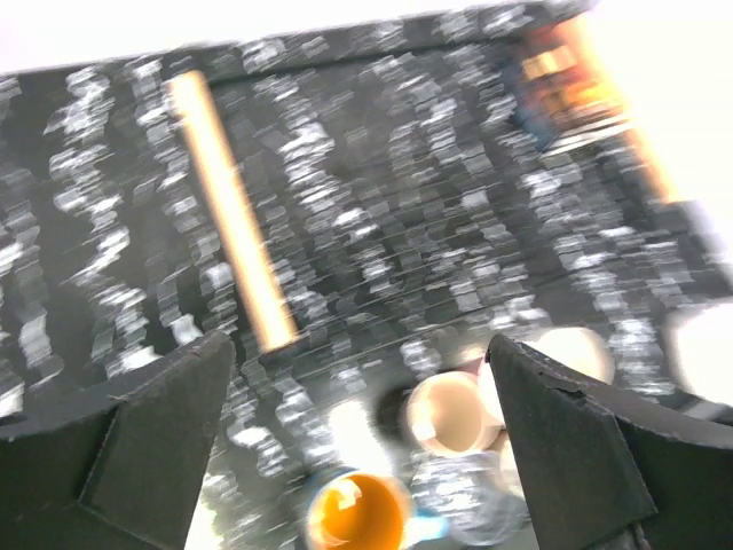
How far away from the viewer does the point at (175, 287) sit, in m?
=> 0.519m
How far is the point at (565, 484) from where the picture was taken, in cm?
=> 9.6cm
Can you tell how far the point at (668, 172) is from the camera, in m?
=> 0.781m
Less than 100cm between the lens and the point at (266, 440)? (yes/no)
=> yes
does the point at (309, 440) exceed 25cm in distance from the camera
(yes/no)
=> yes
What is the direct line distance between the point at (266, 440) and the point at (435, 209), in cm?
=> 37.9cm
